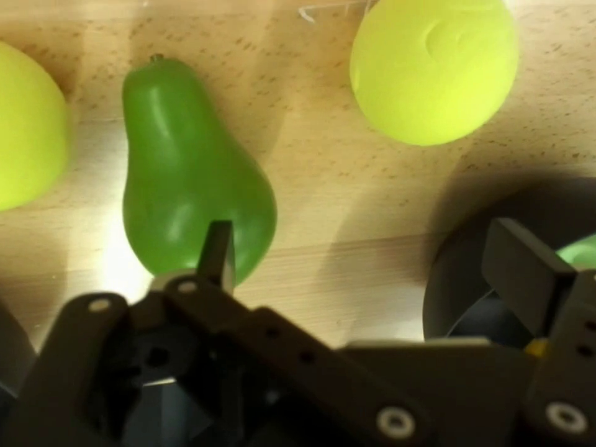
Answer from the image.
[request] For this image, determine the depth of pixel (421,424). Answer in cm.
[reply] 6.7 cm
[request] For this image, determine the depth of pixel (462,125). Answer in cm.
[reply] 16.7 cm
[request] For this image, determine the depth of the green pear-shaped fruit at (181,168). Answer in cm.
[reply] 16.1 cm
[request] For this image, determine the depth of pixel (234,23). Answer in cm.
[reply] 17.9 cm
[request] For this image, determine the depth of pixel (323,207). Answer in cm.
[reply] 23.9 cm
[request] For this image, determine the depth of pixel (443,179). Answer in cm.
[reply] 24.1 cm
